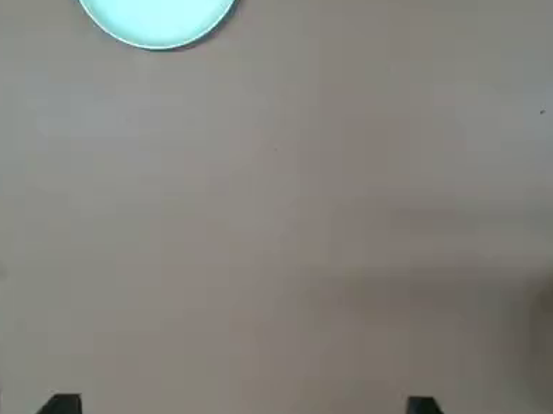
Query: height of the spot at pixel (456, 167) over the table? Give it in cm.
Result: 0.0cm
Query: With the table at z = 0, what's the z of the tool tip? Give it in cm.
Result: 47.6cm
